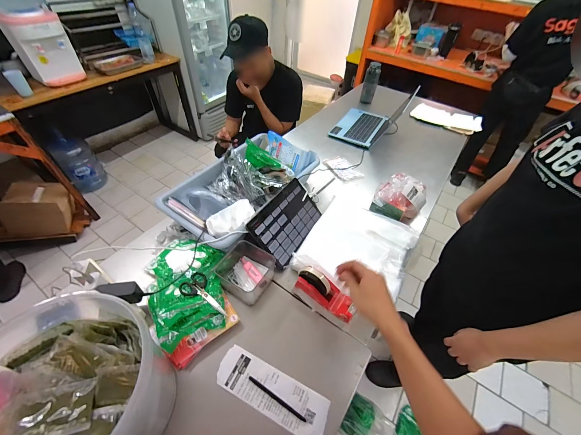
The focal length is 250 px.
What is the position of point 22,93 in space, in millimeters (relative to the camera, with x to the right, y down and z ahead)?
(-1601, -743, 1512)

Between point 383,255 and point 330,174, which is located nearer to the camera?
point 383,255

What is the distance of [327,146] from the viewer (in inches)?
46.05

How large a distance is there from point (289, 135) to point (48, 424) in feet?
4.026

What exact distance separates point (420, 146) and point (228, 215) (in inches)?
39.98

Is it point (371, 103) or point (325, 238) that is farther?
point (371, 103)

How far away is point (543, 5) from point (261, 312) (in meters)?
2.691

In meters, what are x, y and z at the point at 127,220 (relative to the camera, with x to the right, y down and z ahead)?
(-1.249, 0.019, 1.941)

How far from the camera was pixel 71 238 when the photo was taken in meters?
1.743

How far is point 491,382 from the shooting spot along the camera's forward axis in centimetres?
132.0

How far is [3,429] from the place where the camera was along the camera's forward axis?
0.361 metres

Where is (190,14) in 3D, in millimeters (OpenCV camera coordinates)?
(-856, -1739, 2160)

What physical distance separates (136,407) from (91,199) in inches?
84.35

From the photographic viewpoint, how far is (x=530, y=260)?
0.639 m

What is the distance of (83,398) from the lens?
400mm

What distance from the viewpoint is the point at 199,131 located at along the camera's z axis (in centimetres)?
262.7

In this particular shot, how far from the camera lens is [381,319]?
408 millimetres

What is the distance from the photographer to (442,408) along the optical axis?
0.336 metres

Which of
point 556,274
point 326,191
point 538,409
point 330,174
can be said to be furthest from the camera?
point 538,409

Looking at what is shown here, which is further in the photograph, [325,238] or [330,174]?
[330,174]

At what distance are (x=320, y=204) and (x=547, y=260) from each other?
598 millimetres

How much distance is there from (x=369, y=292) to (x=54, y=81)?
7.667 feet

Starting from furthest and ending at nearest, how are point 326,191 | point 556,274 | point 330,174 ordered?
point 330,174 → point 326,191 → point 556,274
